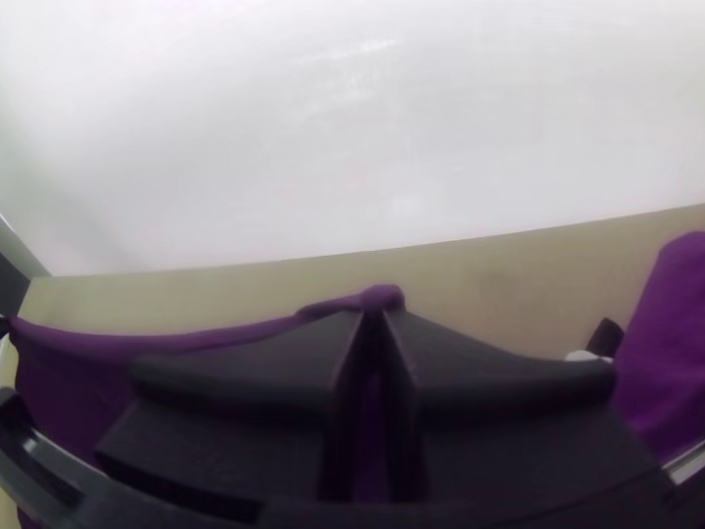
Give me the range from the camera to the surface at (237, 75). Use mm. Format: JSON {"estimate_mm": 279}
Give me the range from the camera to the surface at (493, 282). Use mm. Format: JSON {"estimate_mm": 244}
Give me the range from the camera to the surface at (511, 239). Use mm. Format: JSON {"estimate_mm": 260}
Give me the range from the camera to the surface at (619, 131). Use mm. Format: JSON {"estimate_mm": 270}
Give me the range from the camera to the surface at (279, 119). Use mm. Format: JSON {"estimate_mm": 319}
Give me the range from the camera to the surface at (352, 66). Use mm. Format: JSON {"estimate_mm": 265}
